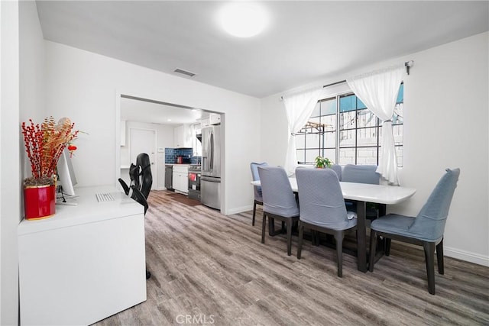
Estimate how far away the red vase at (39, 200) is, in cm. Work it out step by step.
Edge pixels: (39, 186), (39, 218)
Actual size ~ 19.5 cm
Size in pixels = 218 - 186 = 32 px
Focal length ~ 200 px
Depth = focal length * actual size / size in pixels = 200 * 19.5 / 32 = 121.9 cm
